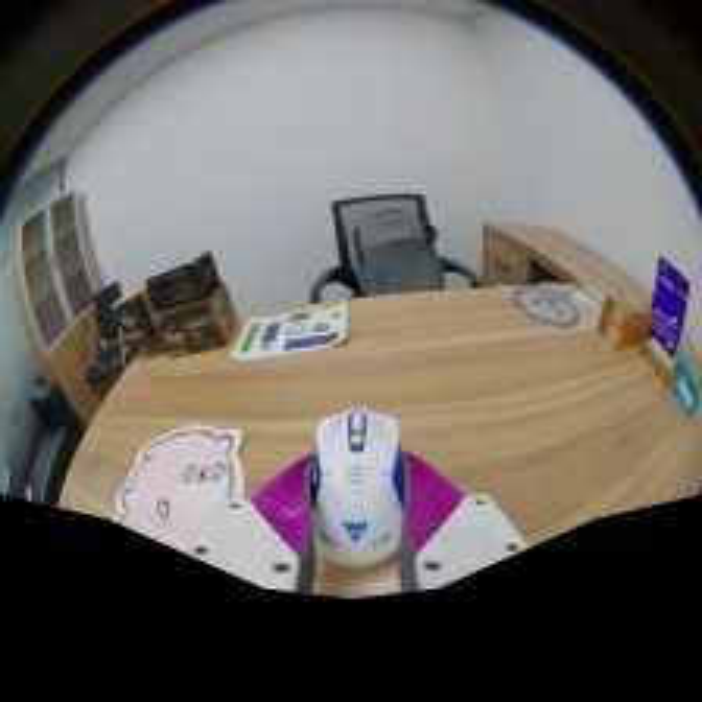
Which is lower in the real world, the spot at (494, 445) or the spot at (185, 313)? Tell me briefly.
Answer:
Of the spot at (494, 445) and the spot at (185, 313), the spot at (494, 445) is lower.
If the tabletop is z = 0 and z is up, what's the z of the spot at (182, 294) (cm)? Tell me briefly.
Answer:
Relative to the tabletop, the height of the spot at (182, 294) is 11.8 cm.
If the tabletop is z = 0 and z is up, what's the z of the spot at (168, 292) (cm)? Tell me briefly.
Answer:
The spot at (168, 292) is 13.0 cm above the tabletop.
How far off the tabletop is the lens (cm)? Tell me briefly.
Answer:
The camera is 23.7 cm above the tabletop.
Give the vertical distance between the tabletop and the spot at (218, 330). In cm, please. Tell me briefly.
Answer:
The spot at (218, 330) is 3.7 cm above the tabletop.
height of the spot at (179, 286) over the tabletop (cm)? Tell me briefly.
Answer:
Relative to the tabletop, the height of the spot at (179, 286) is 13.4 cm.
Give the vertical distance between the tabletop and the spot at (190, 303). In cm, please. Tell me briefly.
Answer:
Relative to the tabletop, the height of the spot at (190, 303) is 9.9 cm.
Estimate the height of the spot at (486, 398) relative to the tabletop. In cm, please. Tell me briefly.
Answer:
Measured up from the tabletop, the spot at (486, 398) is at 0.0 cm.
